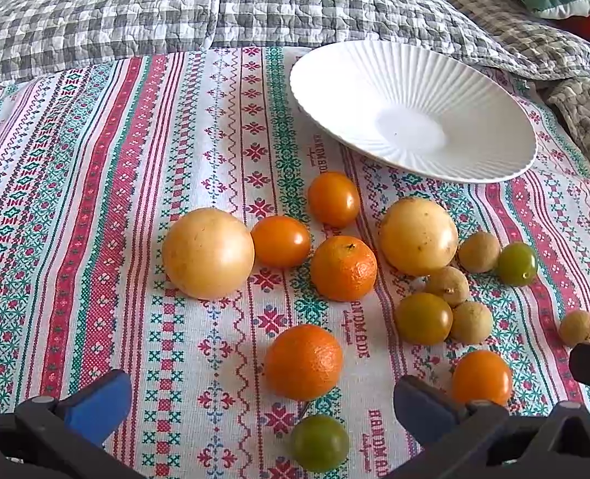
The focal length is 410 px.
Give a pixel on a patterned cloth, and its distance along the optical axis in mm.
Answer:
[0,247], 241 mm

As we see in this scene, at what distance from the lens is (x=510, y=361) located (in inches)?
8.45

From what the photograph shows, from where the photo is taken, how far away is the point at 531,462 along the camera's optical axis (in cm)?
6.0

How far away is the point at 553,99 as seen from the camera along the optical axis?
1.296 ft

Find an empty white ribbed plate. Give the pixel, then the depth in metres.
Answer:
(412,111), 0.358 metres

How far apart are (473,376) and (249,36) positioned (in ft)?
1.29

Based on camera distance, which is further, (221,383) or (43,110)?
(43,110)

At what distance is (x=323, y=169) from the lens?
300mm

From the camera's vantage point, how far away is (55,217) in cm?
25.9

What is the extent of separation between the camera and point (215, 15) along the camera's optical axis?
392 millimetres

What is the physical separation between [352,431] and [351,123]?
231 millimetres

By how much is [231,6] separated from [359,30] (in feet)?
0.47

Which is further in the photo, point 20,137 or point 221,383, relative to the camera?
point 20,137

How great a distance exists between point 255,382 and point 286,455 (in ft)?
0.14

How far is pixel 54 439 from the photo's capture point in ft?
0.22

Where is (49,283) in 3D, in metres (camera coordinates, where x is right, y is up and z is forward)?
(-0.152, -0.024, 0.221)

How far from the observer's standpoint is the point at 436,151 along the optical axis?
0.32 meters

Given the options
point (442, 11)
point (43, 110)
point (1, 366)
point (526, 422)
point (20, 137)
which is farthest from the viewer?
point (442, 11)

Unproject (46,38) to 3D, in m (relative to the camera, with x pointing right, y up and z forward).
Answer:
(-0.280, 0.244, 0.370)

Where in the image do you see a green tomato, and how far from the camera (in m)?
(321,443), 0.163 m
